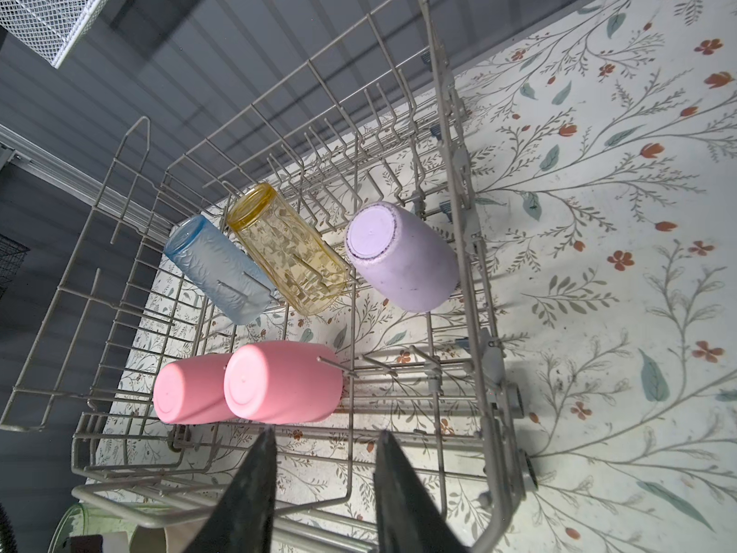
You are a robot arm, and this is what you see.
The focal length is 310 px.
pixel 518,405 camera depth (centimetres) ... 27.9
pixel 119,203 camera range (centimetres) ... 75.4
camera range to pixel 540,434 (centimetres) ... 27.6
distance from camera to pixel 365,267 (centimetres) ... 24.4
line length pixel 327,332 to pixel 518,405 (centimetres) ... 23.3
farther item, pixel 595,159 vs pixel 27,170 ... pixel 27,170
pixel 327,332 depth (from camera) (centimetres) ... 42.2
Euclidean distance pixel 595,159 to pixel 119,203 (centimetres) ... 99.4
